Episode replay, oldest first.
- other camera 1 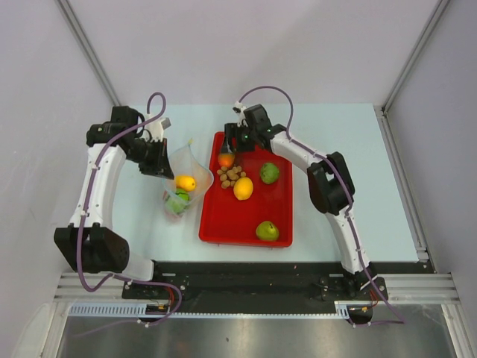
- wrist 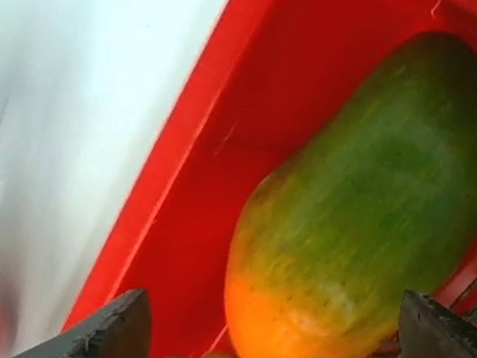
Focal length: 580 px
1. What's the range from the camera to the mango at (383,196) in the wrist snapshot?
16.0 cm
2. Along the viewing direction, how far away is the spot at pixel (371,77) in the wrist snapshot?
17.4 cm
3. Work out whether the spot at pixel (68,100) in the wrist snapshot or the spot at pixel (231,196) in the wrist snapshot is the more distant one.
The spot at pixel (68,100) in the wrist snapshot
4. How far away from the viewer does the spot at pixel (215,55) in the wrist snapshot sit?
16.4 cm
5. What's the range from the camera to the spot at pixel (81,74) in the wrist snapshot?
30.6 cm
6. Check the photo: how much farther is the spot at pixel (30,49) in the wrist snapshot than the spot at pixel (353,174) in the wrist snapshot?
16.2 cm
